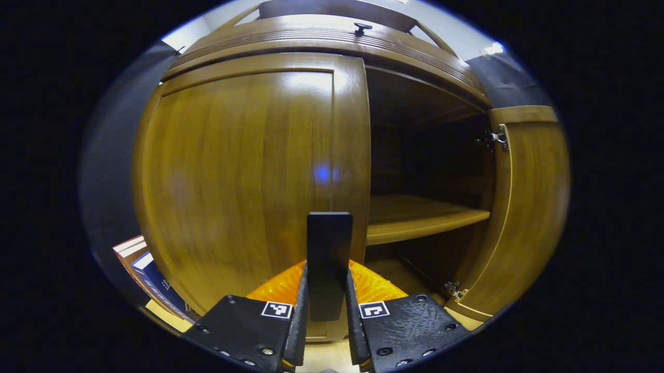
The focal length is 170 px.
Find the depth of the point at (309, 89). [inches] 4.9
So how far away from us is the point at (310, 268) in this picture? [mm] 112
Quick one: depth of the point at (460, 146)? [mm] 263
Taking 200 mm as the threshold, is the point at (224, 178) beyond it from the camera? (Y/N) N
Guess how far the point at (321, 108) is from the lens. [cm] 12.8
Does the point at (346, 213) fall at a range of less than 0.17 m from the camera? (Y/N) Y
